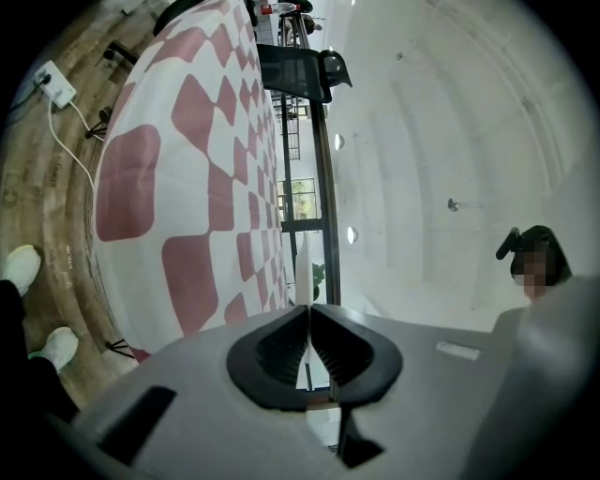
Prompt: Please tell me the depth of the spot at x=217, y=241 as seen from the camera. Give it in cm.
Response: approx. 16.8 cm

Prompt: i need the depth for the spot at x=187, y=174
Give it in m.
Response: approx. 0.113 m

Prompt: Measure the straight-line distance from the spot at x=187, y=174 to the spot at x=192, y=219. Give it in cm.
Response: approx. 4.7 cm

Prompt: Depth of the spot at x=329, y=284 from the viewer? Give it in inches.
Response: approx. 31.3 in

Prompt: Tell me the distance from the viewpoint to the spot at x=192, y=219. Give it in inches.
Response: approx. 4.9 in

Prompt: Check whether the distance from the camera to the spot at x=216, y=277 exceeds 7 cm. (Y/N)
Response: Y

